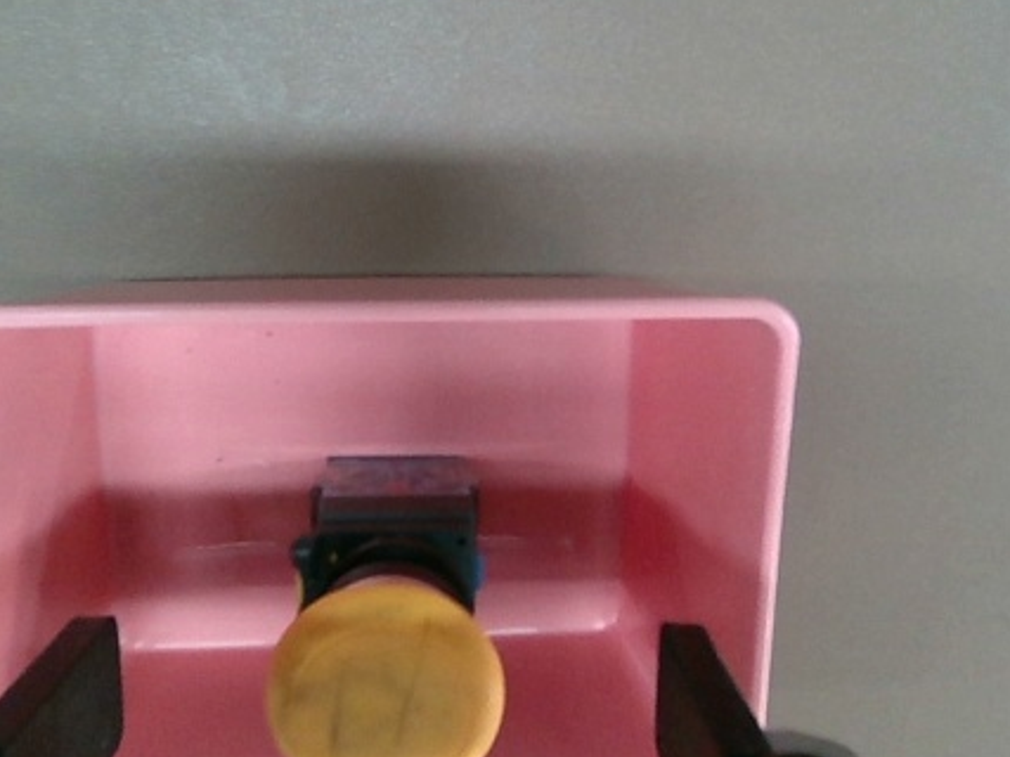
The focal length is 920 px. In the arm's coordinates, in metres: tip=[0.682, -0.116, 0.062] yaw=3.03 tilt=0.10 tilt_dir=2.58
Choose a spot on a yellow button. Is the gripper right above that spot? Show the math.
Yellow button: at (386, 682)
Spot straight below the gripper: (397, 646)
Offset right in the picture: about -0.003 m
Offset up in the picture: about 0.005 m, ignoring height (the point only appears below the landing spot because of the viewpoint)
Picture right, in the arm's axes = (cos(yaw), sin(yaw)) = (cos(3.03), sin(3.03)) = (-0.994, 0.111)
Picture up, in the arm's axes = (-sin(yaw), cos(yaw)) = (-0.111, -0.994)
Move = offset right * picture right + offset up * picture up = -0.003 * (-0.994, 0.111) + 0.005 * (-0.111, -0.994) = (0.002, -0.005) m
New position = tip + move = (0.682, -0.116) + (0.002, -0.005) = (0.684, -0.121) m
Distance to move = sqrt(0.002^2 + (-0.005)^2) = 0.005 m
Lined up (within 0.02 m)? 0.005 < 0.02, so yes
